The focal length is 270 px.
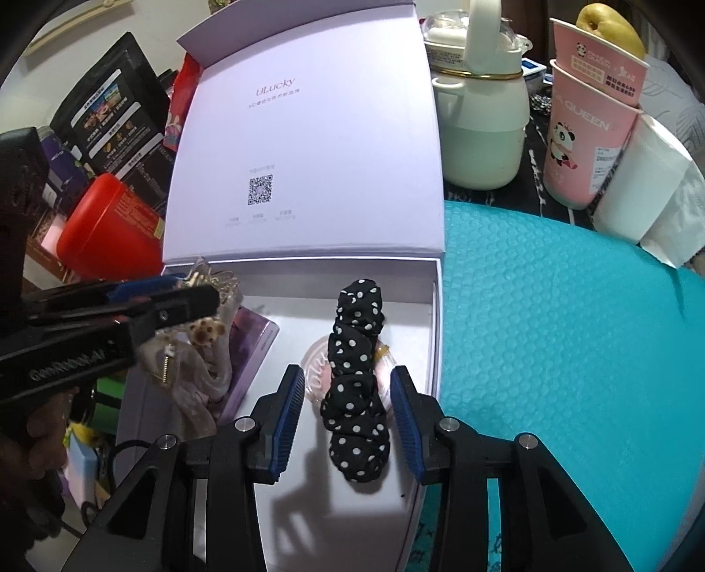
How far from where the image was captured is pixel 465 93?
0.132 metres

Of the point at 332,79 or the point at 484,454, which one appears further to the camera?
the point at 332,79

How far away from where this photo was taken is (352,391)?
108mm

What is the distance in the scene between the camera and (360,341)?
116mm

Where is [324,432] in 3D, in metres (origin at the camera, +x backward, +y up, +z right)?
(-0.163, -0.087, -0.015)

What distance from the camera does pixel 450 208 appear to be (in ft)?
0.649

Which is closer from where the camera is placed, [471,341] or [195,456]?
[195,456]

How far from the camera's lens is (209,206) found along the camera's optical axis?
17.6 centimetres

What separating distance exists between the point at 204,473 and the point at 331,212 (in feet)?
0.446

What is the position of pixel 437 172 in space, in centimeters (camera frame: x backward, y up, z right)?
(-12.6, 6.8, 4.8)

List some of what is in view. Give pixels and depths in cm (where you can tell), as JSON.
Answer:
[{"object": "black polka-dot hair clip", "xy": [357, 396], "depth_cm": 10.8}, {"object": "white kettle", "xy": [480, 123], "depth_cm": 14.8}, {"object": "paper roll", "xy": [648, 189]}, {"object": "pink round compact", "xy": [314, 374], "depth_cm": 14.7}, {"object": "teal bubble mat", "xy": [573, 352], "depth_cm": 13.4}, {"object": "purple card", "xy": [252, 352], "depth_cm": 18.5}]

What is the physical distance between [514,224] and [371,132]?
0.428 ft

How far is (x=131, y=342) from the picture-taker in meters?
0.074

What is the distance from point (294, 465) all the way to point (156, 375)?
10.8 centimetres

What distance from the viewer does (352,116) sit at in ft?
0.450

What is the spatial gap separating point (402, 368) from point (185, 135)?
26.3cm

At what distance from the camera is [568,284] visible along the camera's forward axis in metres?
0.150
